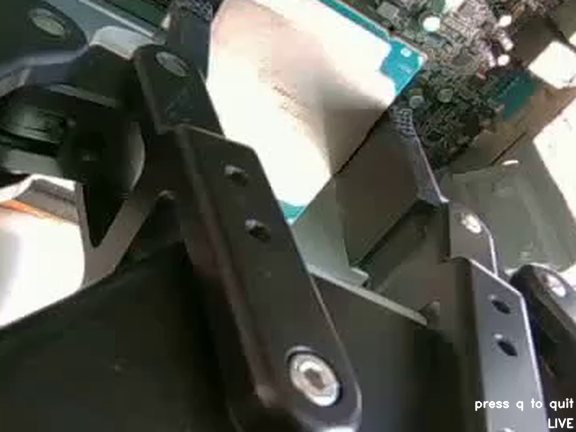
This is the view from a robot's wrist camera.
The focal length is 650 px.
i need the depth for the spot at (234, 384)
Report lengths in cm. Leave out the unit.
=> 6.2
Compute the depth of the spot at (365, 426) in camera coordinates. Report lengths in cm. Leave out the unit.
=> 6.9
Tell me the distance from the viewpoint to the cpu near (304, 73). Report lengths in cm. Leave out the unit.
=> 14.5
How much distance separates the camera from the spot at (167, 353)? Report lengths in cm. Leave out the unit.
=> 6.3
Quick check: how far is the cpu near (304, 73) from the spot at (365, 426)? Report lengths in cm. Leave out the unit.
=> 9.2
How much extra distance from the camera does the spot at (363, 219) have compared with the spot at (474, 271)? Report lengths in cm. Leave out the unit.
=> 3.8
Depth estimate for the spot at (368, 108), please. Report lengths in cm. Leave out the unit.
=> 14.8
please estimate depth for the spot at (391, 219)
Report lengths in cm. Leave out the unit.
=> 12.8
